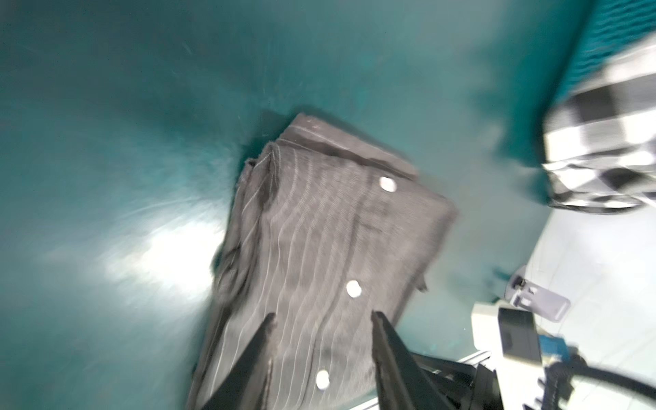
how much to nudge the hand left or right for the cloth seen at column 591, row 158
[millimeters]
Right 357 millimetres.
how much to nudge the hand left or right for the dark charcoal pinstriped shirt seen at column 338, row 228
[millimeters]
Right 13 millimetres.
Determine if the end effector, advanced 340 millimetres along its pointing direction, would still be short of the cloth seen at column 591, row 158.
No.
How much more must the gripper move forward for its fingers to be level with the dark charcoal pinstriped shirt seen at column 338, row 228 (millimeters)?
96 millimetres.
